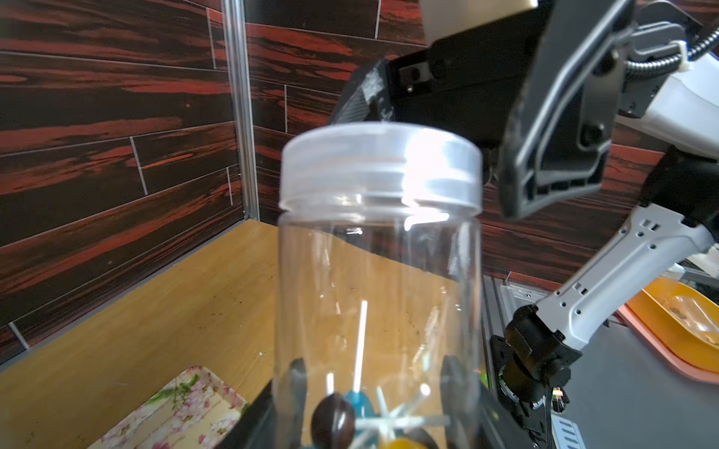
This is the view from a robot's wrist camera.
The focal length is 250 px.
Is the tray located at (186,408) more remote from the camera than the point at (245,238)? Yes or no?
no
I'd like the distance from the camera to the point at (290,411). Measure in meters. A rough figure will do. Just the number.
0.06
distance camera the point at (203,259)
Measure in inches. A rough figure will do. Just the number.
24
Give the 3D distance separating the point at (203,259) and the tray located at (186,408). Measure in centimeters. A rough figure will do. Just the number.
34
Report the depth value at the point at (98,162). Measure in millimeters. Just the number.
422
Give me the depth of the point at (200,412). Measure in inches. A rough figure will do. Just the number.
13
